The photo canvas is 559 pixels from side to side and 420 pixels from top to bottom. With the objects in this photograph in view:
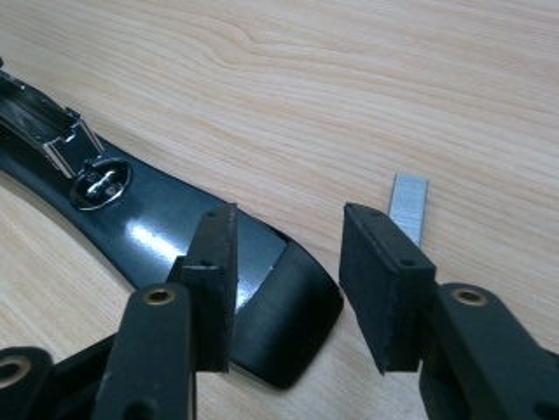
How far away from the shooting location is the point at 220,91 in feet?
0.698

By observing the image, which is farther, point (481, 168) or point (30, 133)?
point (481, 168)

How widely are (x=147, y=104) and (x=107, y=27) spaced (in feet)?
0.345

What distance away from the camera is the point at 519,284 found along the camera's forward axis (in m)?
0.136

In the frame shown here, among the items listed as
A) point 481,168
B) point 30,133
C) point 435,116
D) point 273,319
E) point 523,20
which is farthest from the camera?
point 523,20

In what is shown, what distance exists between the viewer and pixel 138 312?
63mm

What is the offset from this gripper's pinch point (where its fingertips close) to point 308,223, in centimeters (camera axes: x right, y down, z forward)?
(0.9, -0.1, 4.5)

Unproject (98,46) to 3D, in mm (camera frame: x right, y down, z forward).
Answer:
(-125, -113, 255)

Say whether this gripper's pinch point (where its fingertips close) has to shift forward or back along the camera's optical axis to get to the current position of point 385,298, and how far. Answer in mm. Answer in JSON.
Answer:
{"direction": "back", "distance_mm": 37}

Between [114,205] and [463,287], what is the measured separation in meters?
0.132

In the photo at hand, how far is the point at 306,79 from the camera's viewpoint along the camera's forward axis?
21.2 centimetres

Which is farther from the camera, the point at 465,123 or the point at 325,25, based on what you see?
the point at 325,25

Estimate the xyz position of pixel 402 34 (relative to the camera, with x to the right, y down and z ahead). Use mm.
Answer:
(72, -104, 228)

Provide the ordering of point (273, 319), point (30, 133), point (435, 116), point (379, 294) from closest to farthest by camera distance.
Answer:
point (379, 294), point (273, 319), point (30, 133), point (435, 116)

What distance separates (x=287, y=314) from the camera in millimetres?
124

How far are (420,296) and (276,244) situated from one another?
0.069 metres

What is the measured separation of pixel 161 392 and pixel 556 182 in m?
0.172

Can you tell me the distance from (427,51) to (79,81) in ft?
0.688

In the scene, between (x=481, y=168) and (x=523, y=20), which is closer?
(x=481, y=168)

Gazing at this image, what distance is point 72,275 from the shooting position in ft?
0.500

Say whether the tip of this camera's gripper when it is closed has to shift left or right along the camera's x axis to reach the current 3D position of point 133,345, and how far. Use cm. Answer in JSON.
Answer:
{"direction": "left", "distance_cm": 2.4}

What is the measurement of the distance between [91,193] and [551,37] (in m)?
0.249

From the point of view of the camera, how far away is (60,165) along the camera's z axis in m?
0.143

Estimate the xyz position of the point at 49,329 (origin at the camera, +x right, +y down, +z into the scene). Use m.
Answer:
(-0.088, 0.046, 0.140)

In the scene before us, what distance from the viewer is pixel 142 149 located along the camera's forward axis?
0.192 metres

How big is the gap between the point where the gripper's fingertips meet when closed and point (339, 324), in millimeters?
43

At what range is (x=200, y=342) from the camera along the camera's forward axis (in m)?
0.074
